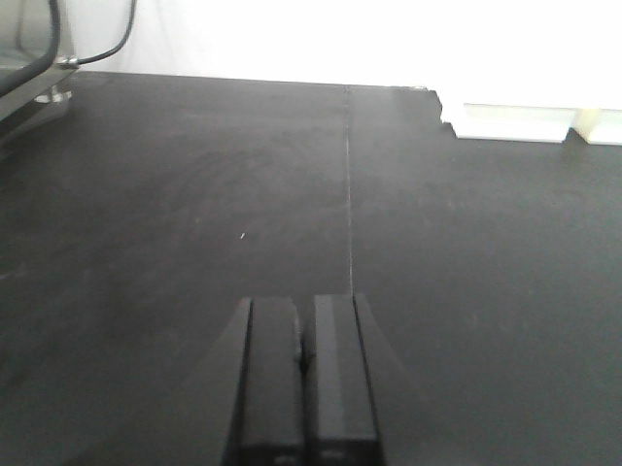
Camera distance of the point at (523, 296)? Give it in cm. 35.7 centimetres
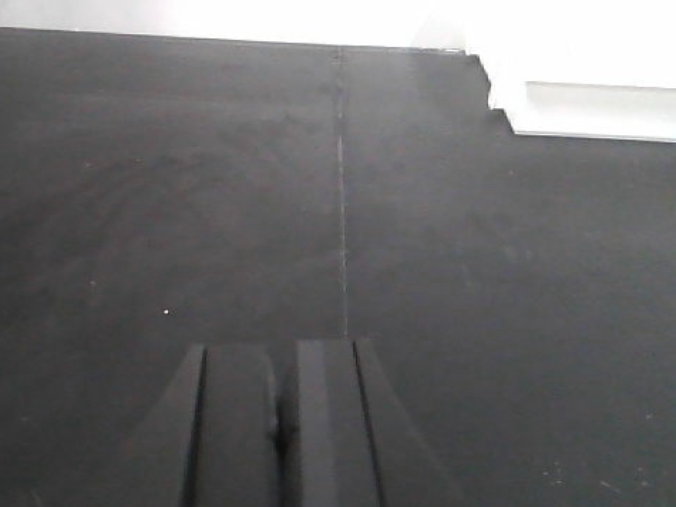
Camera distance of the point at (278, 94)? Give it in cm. 60.6 centimetres
